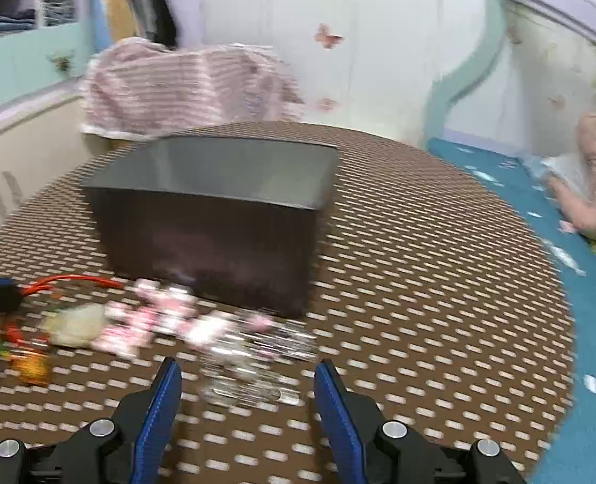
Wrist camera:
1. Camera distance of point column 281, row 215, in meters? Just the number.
0.144
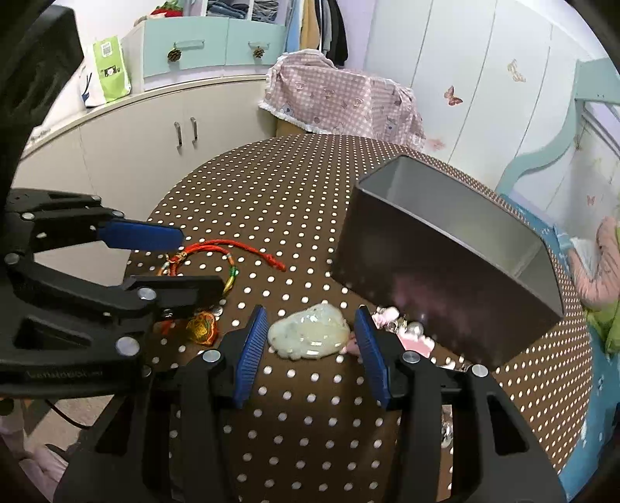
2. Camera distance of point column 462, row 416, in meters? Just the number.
0.051
